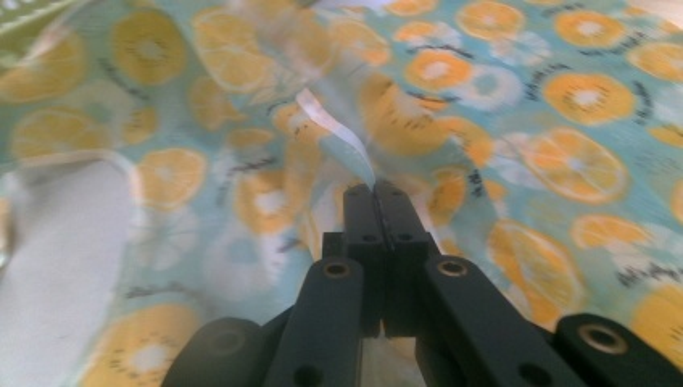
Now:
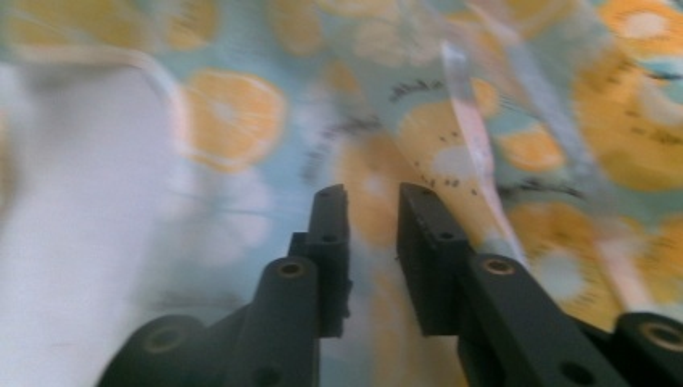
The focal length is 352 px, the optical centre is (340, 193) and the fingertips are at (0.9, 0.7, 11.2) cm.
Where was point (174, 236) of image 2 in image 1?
[137, 253]
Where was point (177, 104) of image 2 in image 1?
[133, 175]
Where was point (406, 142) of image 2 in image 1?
[290, 171]
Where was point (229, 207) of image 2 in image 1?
[171, 231]
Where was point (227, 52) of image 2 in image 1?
[166, 137]
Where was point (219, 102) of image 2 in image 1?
[162, 169]
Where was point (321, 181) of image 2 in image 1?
[227, 203]
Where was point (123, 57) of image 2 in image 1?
[93, 154]
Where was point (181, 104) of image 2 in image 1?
[135, 175]
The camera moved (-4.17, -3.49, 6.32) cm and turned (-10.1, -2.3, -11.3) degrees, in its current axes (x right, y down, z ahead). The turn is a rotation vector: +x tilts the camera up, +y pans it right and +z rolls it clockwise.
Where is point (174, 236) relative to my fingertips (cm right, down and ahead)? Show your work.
Match in image 1: (137, 253)
Lens distortion: small
Corrected for the turn = (137, 253) rotated by (10.1, 2.3, 11.3) degrees = (155, 152)
Parallax in y = 152 - 236 = -84 px
Pixels from centre = 152 - 193 = -41 px
Depth = (focal length × move down - pixels from centre × move ahead) / parallax = (352 × (-3.49) - (-41) × 6.32) / (-84) = (-1228.48 - (-259.12)) / (-84) = -969.36 / (-84) = 11.5 cm
Right of the camera = (x - centre x) × depth / focal length = (174 - 340) × 11.5 / 352 = -5.4 cm
Down from the camera = (y - centre y) × depth / focal length = (236 - 193) × 11.5 / 352 = 1.4 cm
Offset = (right, down, depth) - fingertips = (-5.4, 1.4, 11.5) - (0.9, 0.7, 11.2) = (-6.3, 0.7, 0.3) cm
Between the fingers? no
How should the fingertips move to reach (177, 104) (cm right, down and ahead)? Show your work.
Match in image 1: (133, 175)
Lens distortion: small
Corrected for the turn = (133, 175) rotated by (10.1, 2.3, 11.3) degrees = (158, 73)
Parallax in y = 73 - 104 = -31 px
Pixels from centre = 73 - 193 = -120 px
Depth = (focal length × move down - pixels from centre × move ahead) / parallax = (352 × (-3.49) - (-120) × 6.32) / (-31) = (-1228.48 - (-758.4)) / (-31) = -470.08 / (-31) = 15.2 cm
Right of the camera = (x - centre x) × depth / focal length = (177 - 340) × 15.2 / 352 = -7.0 cm
Down from the camera = (y - centre y) × depth / focal length = (104 - 193) × 15.2 / 352 = -3.8 cm
Offset = (right, down, depth) - fingertips = (-7.0, -3.8, 15.2) - (0.9, 0.7, 11.2) = (-7.9, -4.5, 4.0) cm
Between the fingers? no
